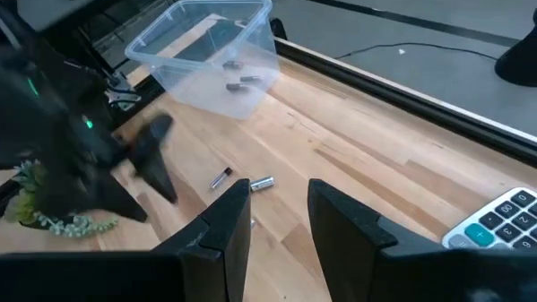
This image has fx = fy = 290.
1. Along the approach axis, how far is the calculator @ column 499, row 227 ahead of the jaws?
15.8 centimeters.
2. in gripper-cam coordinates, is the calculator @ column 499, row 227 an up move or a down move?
Down.
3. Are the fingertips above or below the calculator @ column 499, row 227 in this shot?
Above.
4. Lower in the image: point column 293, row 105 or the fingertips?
The fingertips.
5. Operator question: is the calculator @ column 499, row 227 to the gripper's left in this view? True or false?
False.
